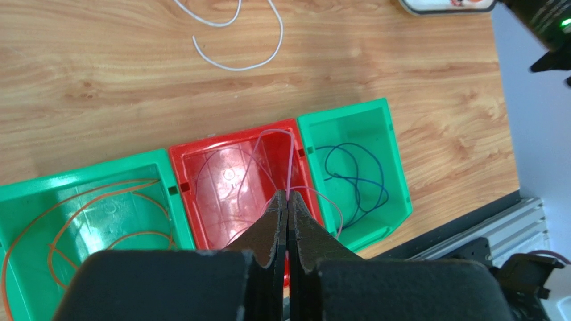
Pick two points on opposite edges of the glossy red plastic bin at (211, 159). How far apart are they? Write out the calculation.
Actual span ≈ 11.9 cm
Opposite edges: (183, 201), (308, 167)
Span in the image = √((308 − 183)² + (201 − 167)²) = 130 px
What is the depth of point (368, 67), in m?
0.42
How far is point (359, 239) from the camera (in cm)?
35.7
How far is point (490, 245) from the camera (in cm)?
53.2
